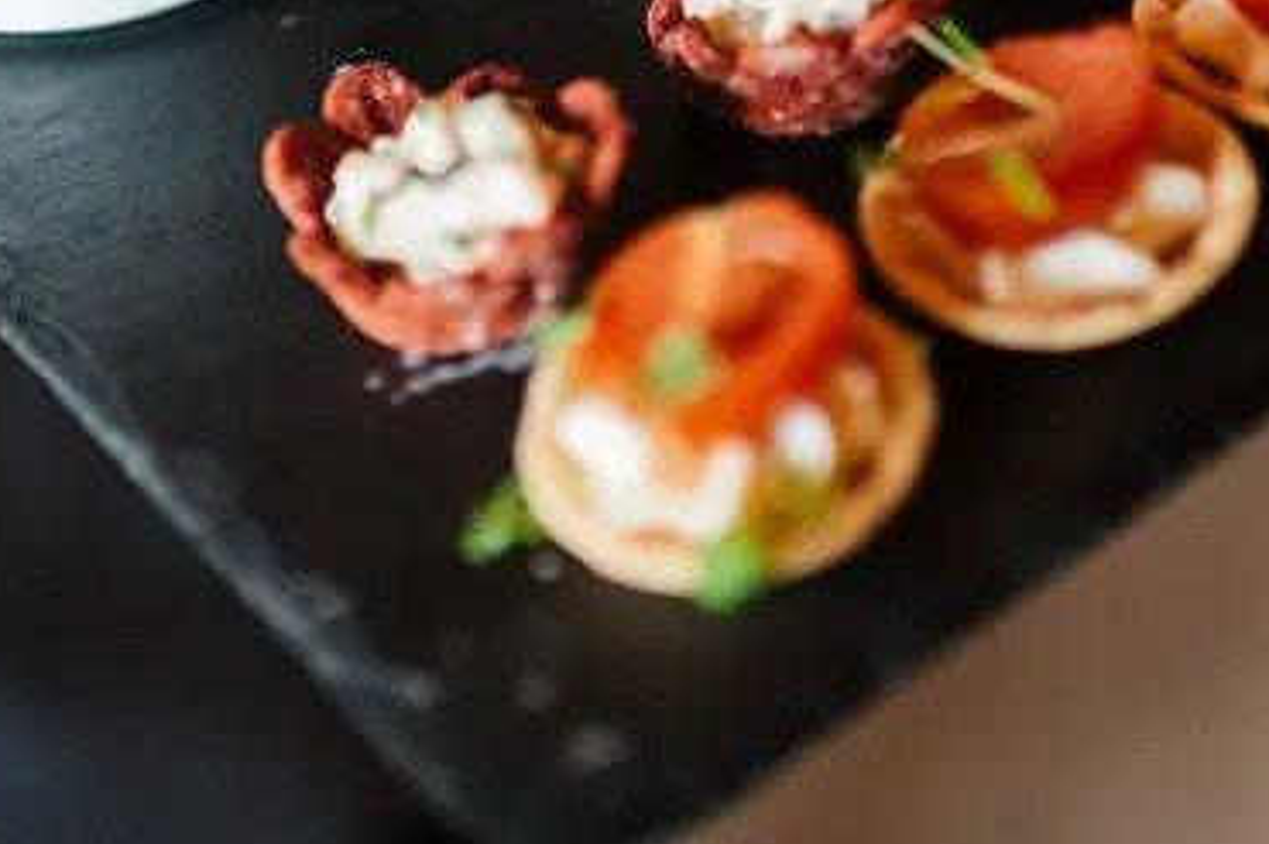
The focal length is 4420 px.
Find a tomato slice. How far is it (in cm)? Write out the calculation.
Position in the image: (721, 313)
Edges: (584, 382), (848, 245)
Size in pixels = √((848 − 584)² + (382 − 245)²) = 297 px
Physical size ≈ 3.3 cm
Depth = focal length × physical size ÷ size in pixels = 4420 × 3.3 ÷ 297 = 49.1 cm
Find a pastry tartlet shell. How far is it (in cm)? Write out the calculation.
Position in the image: (797, 540)
Edges: (533, 512), (927, 444)
Size in pixels = √((927 − 533)² + (512 − 444)²) = 400 px
Physical size ≈ 4.4 cm
Depth = focal length × physical size ÷ size in pixels = 4420 × 4.4 ÷ 400 = 48.6 cm
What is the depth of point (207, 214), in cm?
53.1
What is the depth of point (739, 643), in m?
0.474
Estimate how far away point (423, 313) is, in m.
0.502
